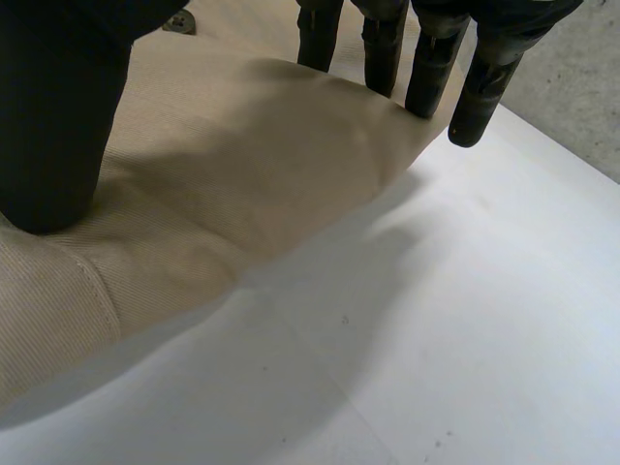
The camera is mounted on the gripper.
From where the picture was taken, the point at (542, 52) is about 51 centimeters away.
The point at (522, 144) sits 44 centimeters from the camera.
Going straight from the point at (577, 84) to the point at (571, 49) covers 5 centimeters.
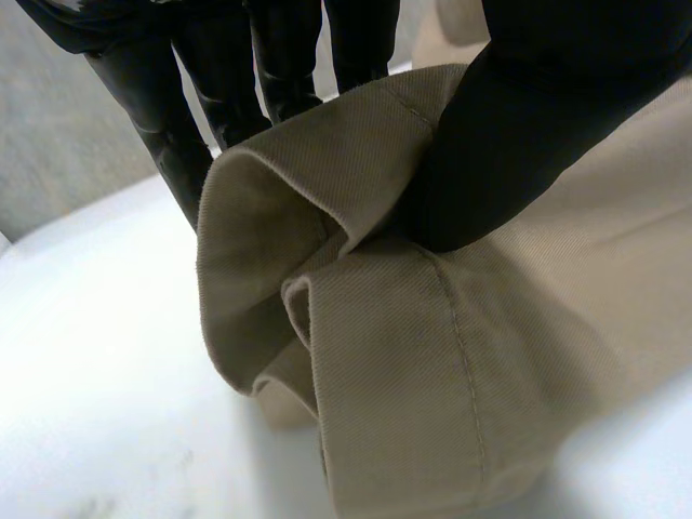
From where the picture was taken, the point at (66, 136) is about 60 centimeters away.
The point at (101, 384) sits 25 centimeters from the camera.
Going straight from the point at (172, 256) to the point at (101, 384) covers 15 centimeters.
